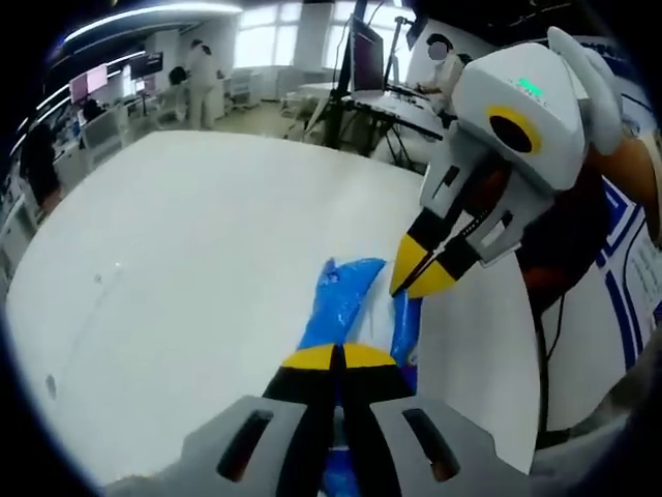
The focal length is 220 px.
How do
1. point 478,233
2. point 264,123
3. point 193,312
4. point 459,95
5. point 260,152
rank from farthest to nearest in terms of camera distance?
1. point 264,123
2. point 260,152
3. point 193,312
4. point 478,233
5. point 459,95

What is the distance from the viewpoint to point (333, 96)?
539 mm

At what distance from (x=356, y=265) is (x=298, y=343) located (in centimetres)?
8.5

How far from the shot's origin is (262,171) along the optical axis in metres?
0.359

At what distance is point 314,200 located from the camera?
0.318 meters

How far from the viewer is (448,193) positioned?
124 millimetres

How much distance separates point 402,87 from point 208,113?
2844 mm

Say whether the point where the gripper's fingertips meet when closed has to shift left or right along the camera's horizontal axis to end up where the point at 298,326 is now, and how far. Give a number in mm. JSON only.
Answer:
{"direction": "left", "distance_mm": 34}

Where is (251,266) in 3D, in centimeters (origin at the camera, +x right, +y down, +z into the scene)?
(-9.4, 2.1, 22.2)

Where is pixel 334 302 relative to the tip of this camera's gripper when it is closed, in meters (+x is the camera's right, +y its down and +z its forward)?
(-0.001, -0.012, 0.024)

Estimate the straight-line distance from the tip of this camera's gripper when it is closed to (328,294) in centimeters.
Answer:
3.5

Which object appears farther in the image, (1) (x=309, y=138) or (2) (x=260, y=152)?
(1) (x=309, y=138)

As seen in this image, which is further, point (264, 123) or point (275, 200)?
point (264, 123)

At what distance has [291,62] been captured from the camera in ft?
10.270

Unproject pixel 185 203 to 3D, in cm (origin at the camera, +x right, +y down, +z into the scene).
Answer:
(-23.9, -6.7, 27.5)

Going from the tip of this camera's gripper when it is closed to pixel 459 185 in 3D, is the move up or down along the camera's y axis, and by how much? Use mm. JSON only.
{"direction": "up", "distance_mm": 88}

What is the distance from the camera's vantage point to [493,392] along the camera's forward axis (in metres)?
0.149

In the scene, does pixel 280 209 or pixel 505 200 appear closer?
pixel 505 200

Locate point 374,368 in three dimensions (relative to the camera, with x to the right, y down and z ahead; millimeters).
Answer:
(15, 51, 81)

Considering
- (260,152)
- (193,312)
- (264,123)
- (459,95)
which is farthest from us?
(264,123)

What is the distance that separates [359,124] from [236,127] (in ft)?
6.518

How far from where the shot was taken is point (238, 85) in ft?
9.741

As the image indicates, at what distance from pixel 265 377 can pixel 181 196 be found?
30.8cm

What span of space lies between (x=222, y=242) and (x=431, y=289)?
229 mm

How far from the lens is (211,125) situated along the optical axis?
2.547 meters

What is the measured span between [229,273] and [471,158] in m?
0.238

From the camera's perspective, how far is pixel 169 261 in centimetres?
20.3
